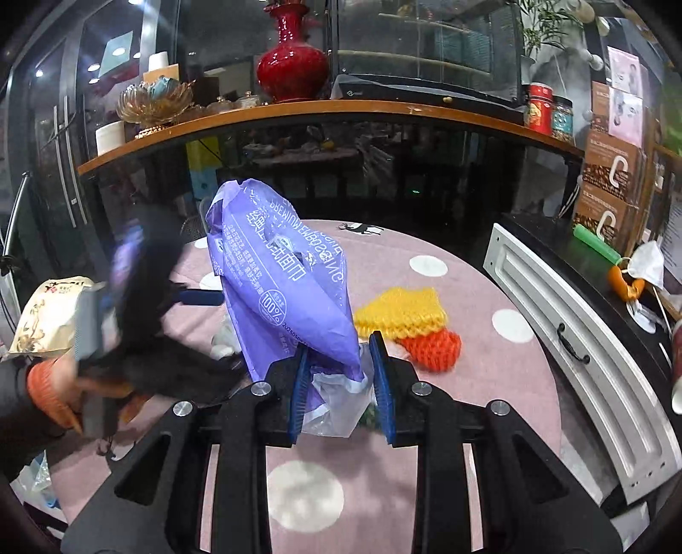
The depth of the surface at [131, 272] is 10 centimeters.
The depth of the surface at [350, 130] is 190 centimeters.
The depth of the surface at [442, 134] is 140 centimeters.
The depth of the surface at [139, 292] is 11 centimeters.
The depth of the surface at [264, 73] is 61 centimeters.
The depth of the surface at [178, 163] is 93 centimeters.
